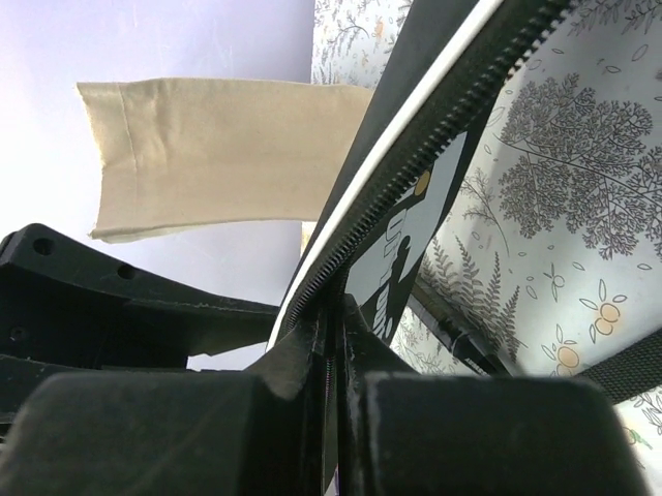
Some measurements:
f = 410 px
Depth reading at the spot at pixel column 600, row 117? (Unit: cm) Round it. -> 20 cm
Need the closer of the spot at pixel column 34, row 465 and the spot at pixel column 215, row 175 to the camera. -> the spot at pixel column 34, row 465
camera to the spot at pixel column 52, row 371 longer than camera to the spot at pixel column 52, row 245? -> no
I'm wondering how far the spot at pixel column 222, row 118 is from the spot at pixel column 467, row 240. (Unit: cm) Round it. -> 21 cm
Under 58 cm from the camera, the spot at pixel column 222, row 118? -> yes
Is the spot at pixel column 467, row 240 at less than 50 cm from the camera? -> yes
